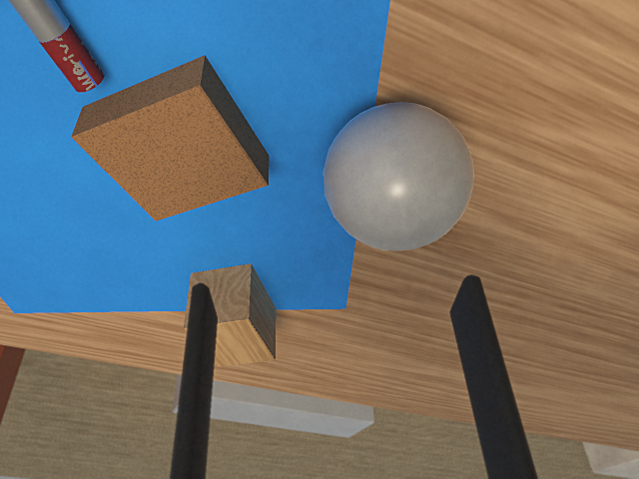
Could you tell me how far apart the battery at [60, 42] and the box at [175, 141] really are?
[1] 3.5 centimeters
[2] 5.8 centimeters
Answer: 2
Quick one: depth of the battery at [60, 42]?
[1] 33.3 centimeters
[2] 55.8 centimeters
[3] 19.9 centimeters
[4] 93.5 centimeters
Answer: 3
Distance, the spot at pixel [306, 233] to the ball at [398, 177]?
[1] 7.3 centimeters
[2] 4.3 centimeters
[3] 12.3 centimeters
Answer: 3
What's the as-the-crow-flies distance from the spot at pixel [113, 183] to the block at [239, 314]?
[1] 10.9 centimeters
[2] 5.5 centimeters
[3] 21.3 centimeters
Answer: 1
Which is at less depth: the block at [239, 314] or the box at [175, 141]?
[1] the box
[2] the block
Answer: 1
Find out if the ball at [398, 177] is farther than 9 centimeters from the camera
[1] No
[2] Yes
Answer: 2
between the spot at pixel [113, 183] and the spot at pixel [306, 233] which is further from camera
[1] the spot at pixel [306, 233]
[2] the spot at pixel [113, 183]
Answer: 1
